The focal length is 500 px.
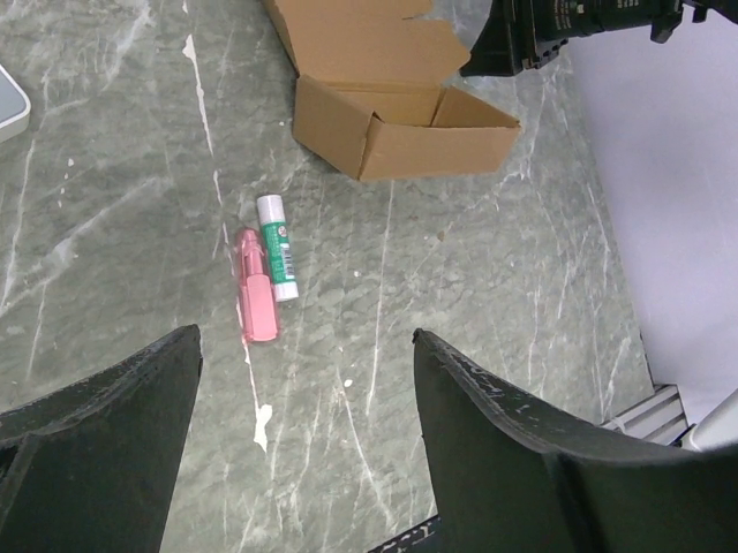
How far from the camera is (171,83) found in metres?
0.37

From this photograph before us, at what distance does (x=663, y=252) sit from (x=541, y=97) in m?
0.29

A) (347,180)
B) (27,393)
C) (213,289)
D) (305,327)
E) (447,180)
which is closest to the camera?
(27,393)

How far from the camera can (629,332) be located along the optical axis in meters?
0.72

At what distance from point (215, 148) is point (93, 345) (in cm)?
17.3

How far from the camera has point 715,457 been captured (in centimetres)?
4.1

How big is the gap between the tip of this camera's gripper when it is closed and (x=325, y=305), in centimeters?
26.8

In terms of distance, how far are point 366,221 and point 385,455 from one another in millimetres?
206

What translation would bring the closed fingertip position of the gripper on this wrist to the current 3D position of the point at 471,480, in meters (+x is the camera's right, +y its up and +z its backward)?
(0.037, -0.019, 0.056)

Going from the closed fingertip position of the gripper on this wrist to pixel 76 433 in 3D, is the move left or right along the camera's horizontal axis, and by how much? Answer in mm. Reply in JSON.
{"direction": "left", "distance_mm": 25}

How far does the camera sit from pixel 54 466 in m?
0.07

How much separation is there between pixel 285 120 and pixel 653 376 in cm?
68.4

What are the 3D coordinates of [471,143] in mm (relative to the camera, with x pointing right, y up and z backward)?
(81, 106, -407)

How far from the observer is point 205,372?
0.34 metres

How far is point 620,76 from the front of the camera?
30.56 inches

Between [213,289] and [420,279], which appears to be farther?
[420,279]

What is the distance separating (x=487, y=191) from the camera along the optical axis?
0.58m

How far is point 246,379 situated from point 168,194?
0.481 feet

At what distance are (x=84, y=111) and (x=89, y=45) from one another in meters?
0.05

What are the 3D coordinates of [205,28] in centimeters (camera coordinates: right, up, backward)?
(-13.3, 20.2, -39.4)

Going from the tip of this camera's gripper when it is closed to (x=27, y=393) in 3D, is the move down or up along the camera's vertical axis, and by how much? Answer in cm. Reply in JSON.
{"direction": "down", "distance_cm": 5.0}

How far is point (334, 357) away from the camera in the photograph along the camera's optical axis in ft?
1.35

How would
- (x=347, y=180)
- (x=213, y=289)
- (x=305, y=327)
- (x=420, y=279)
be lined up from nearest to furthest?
(x=213, y=289), (x=305, y=327), (x=347, y=180), (x=420, y=279)

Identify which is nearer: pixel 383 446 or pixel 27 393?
pixel 27 393

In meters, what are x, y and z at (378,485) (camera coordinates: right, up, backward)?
(0.007, -0.174, -0.414)

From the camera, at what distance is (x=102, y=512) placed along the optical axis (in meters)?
0.08

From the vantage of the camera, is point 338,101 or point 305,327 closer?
point 338,101
